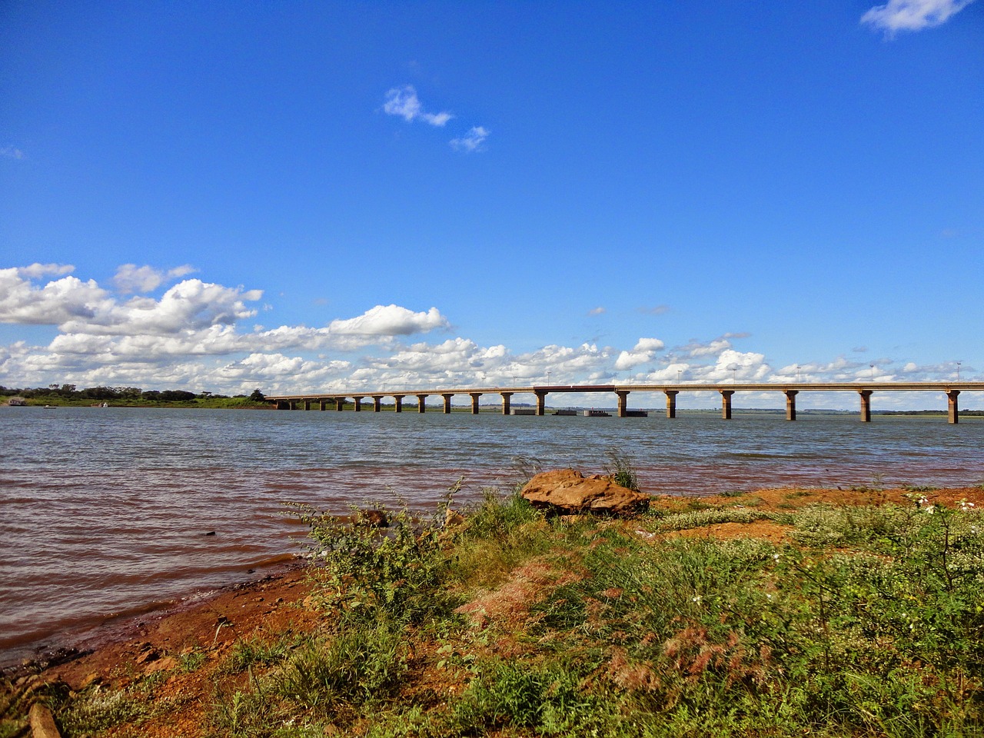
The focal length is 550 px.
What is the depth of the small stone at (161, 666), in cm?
573.8
